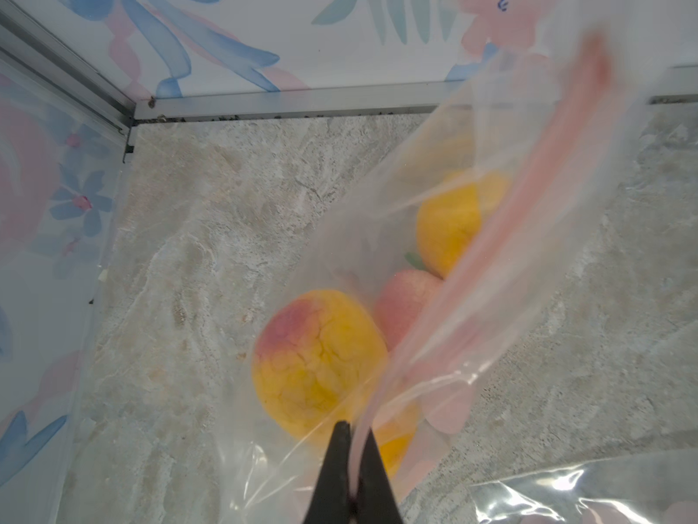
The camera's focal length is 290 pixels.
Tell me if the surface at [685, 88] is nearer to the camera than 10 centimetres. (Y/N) N
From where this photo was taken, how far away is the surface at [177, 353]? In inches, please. 9.8 inches
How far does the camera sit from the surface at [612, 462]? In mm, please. 171 millimetres
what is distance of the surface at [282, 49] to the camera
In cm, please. 24.8 centimetres
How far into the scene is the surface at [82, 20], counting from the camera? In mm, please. 252 millimetres
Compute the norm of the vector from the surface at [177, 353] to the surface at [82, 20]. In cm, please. 27.3 centimetres
